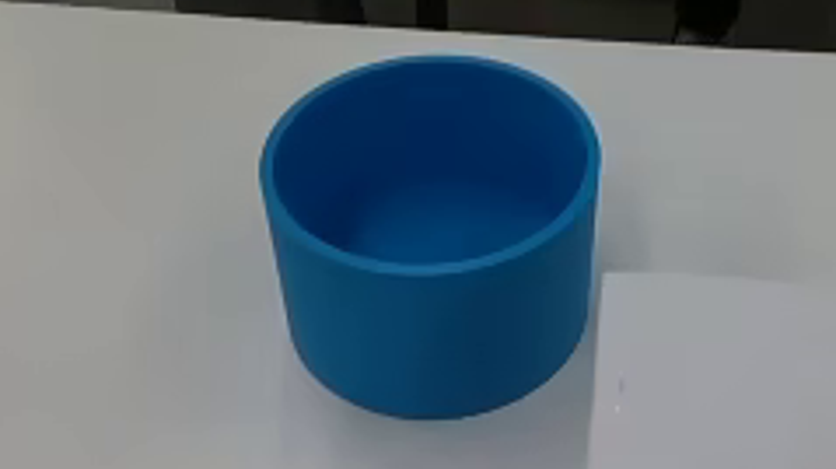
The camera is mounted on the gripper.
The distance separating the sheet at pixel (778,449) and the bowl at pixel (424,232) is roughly 0.330 m.
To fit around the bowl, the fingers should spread 0.150 m.
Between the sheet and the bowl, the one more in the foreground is the sheet.
